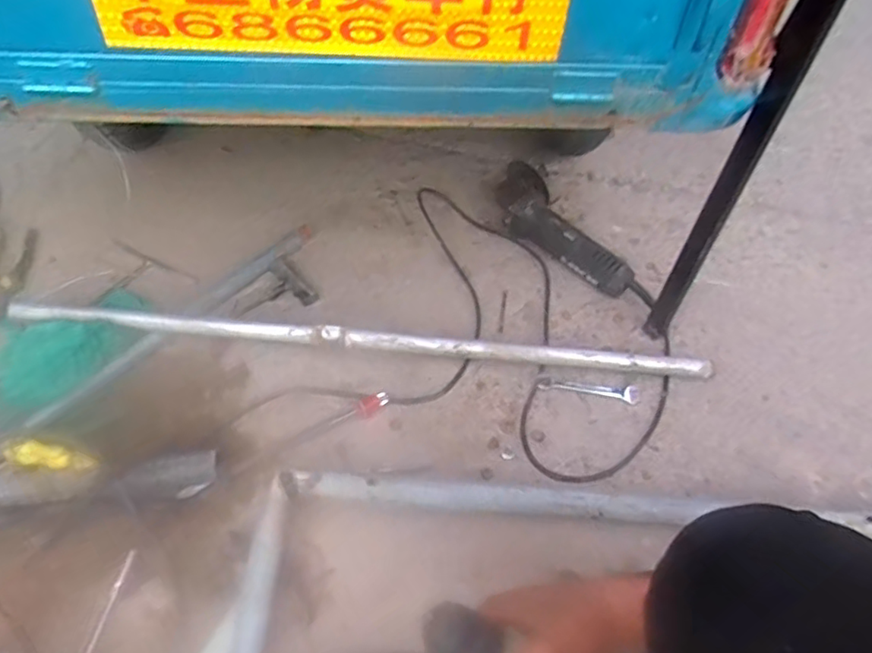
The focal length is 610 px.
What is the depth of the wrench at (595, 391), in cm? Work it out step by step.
Edges: (541, 379), (638, 396)
Real span across the view ≈ 13.7 cm
Span in pixels = √((638 - 541)² + (396 - 379)²) = 98 px
Distance from the camera = focal length · real span / span in pixels = 610 · 13.7 / 98 = 85.3 cm
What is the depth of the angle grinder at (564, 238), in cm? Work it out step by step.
Edges: (502, 180), (616, 297)
Real span across the view ≈ 27.1 cm
Span in pixels = √((616 - 502)² + (297 - 180)²) = 163 px
Distance from the camera = focal length · real span / span in pixels = 610 · 27.1 / 163 = 101.4 cm
